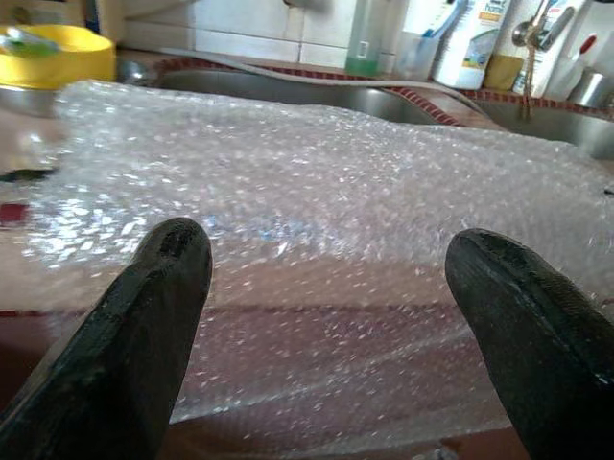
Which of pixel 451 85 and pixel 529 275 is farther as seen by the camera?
pixel 451 85

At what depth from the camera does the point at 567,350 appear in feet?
0.201

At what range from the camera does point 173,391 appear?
0.251 feet

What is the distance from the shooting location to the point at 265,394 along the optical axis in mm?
343

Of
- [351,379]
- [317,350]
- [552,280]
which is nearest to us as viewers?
[552,280]

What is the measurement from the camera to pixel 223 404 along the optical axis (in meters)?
0.347

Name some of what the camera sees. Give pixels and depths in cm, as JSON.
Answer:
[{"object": "wrap", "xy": [317, 182], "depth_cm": 26.4}]

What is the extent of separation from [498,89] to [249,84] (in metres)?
0.524

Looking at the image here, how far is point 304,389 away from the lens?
1.146 ft

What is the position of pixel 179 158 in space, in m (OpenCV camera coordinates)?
(-0.087, -0.047, 0.258)

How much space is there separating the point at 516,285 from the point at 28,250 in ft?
0.798

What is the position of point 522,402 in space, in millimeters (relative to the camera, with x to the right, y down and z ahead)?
(39, 32, 71)

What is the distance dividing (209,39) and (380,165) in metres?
0.548

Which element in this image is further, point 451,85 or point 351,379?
point 451,85

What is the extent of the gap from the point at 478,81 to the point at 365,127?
0.538 metres

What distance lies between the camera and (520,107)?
78.9 centimetres

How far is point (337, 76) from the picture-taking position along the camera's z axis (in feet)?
2.307

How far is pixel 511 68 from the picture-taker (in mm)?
802
